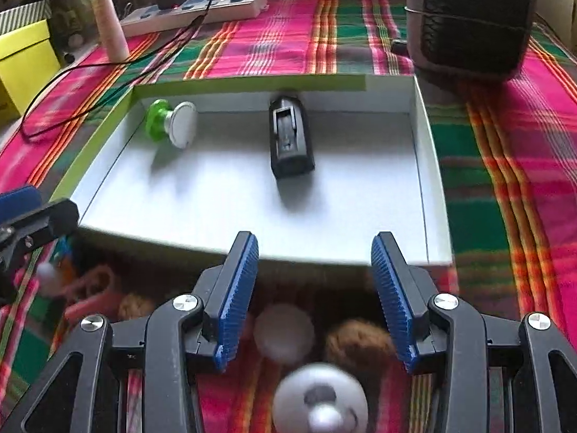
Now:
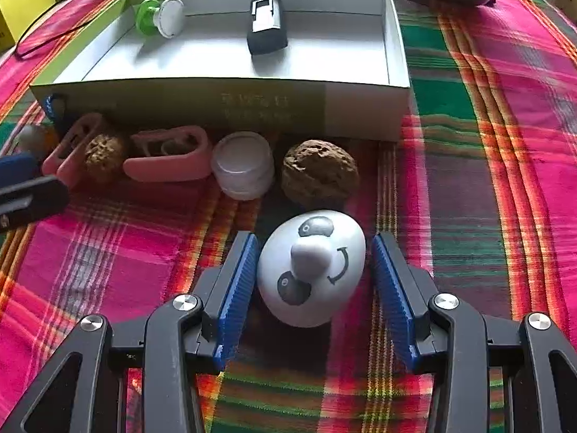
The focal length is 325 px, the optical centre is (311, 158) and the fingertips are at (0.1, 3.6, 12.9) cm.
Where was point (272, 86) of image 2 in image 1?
[310, 267]
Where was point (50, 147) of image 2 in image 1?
[66, 281]
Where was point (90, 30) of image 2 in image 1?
[97, 137]
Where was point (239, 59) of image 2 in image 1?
[263, 184]
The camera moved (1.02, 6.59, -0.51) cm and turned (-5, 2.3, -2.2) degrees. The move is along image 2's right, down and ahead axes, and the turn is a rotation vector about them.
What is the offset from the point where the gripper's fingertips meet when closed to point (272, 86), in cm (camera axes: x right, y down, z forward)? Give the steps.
Same point in image 1: (310, 267)
Lens distortion: small
Without the rotation = (310, 267) rotated by (5, -2.3, 2.2) degrees = (294, 236)
Parallax in y = 236 - 86 = 150 px
Pixels from centre = 236 - 158 = 78 px
Depth = (focal length · move down - pixels from centre · move ahead) / parallax = (325 · 6.59 - 78 · (-0.51)) / 150 = (2141.75 - (-39.78)) / 150 = 2181.53 / 150 = 14.5 cm
Right of the camera = (x - centre x) · depth / focal length = (272 - 311) · 14.5 / 325 = -1.7 cm
Down from the camera = (y - centre y) · depth / focal length = (86 - 158) · 14.5 / 325 = -3.2 cm
Offset = (right, down, depth) - fingertips = (-1.7, -3.2, 14.5) - (0.1, 3.6, 12.9) = (-1.8, -6.8, 1.6) cm
Between the fingers? no
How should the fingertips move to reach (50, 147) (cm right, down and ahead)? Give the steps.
Same point in image 1: (66, 281)
Lens distortion: too large to triangulate
Depth ≈ 16.0 cm
Right of the camera ≈ -16.9 cm
Down from the camera ≈ -0.7 cm
Offset = (right, down, depth) - fingertips = (-16.9, -0.7, 16.0) - (0.1, 3.6, 12.9) = (-17.0, -4.3, 3.1) cm
Between the fingers? no
